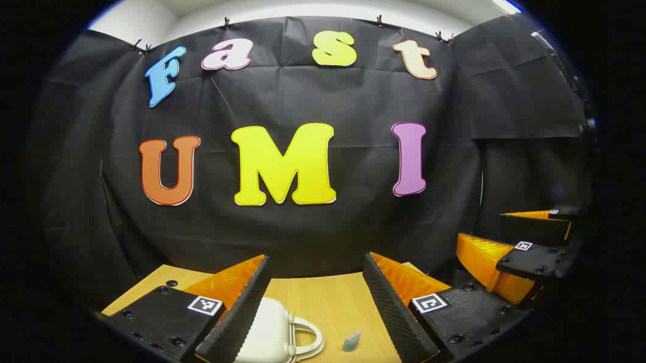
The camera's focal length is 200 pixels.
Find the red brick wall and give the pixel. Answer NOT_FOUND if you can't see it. NOT_FOUND
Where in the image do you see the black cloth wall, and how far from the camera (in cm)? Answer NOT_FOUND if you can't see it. (309, 227), 61cm
